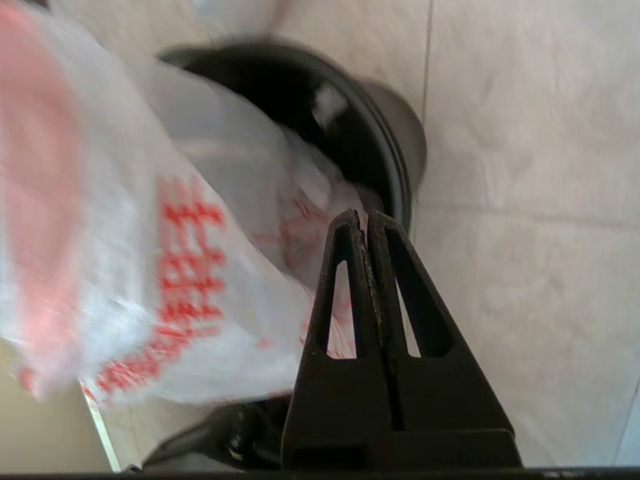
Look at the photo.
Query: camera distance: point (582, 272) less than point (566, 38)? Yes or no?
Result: No.
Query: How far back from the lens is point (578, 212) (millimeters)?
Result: About 525 millimetres from the camera.
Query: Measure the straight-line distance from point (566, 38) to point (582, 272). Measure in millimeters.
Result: ~286 millimetres
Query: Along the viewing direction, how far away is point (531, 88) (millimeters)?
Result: 501 millimetres.
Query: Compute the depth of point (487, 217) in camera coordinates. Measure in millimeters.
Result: It's 572 millimetres away.
